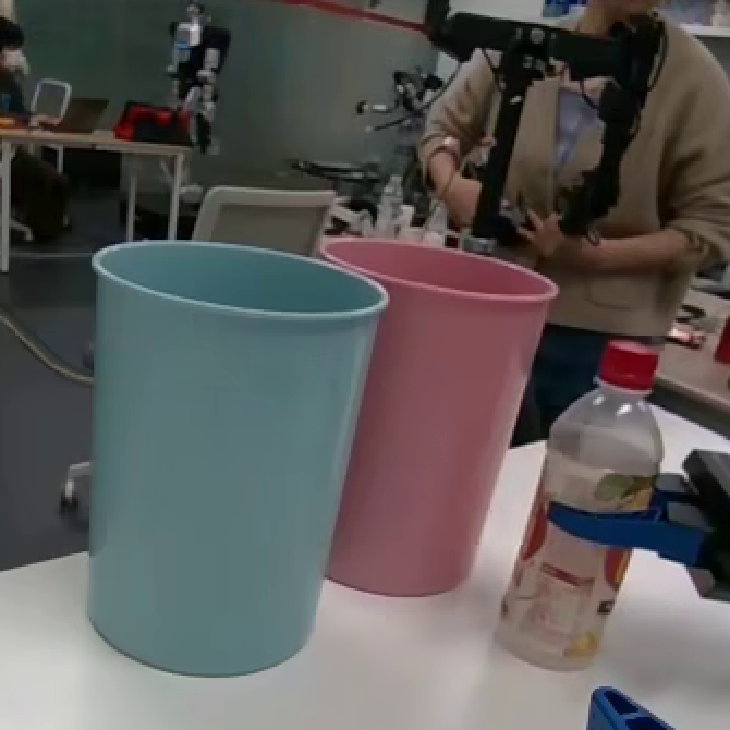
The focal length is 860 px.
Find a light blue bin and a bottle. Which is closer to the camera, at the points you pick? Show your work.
Light blue bin: pixel (225, 415), depth ~ 39.5 cm
Bottle: pixel (558, 598), depth ~ 50.8 cm
Comparison: 39.5 < 50.8
Closer: light blue bin
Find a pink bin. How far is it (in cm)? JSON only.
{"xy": [454, 356], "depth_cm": 50.4}
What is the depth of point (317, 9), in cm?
561.5
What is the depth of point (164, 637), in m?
0.46
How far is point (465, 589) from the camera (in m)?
0.60
